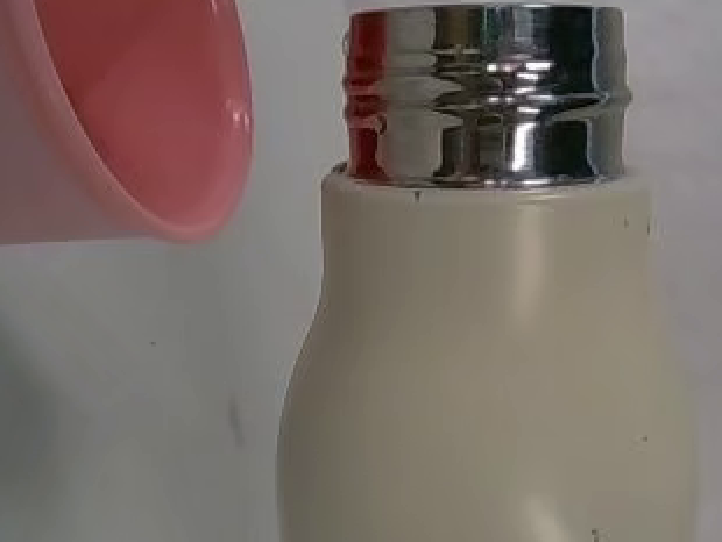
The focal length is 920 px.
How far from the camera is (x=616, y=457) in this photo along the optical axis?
0.401ft

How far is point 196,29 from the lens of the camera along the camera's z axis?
18.0 cm

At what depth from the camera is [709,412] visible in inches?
19.08

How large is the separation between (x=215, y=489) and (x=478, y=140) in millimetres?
221

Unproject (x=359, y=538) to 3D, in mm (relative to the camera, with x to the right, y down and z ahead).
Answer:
(0, 38, 127)

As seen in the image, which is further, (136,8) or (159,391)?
(159,391)

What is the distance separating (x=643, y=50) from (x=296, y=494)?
46.3cm

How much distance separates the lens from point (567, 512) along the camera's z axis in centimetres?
12.0

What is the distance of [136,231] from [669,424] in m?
0.09

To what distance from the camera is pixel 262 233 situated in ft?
1.26

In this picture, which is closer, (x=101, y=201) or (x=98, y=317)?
(x=101, y=201)

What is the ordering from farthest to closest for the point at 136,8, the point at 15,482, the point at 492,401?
the point at 15,482
the point at 136,8
the point at 492,401

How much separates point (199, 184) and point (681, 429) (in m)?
0.09

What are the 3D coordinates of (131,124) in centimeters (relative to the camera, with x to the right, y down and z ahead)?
(-4.3, -2.7, 18.3)

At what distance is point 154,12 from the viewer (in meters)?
0.18

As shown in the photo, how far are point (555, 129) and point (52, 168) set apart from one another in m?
0.07

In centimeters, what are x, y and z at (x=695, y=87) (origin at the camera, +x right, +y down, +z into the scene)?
(19.0, -10.4, 52.1)

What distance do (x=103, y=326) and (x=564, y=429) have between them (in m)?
0.18

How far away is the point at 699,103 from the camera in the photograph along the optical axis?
518mm

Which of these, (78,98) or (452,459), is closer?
(452,459)

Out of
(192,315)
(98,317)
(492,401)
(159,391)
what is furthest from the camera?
(192,315)

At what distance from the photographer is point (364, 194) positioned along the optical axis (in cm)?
12.6

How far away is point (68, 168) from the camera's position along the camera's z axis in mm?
133
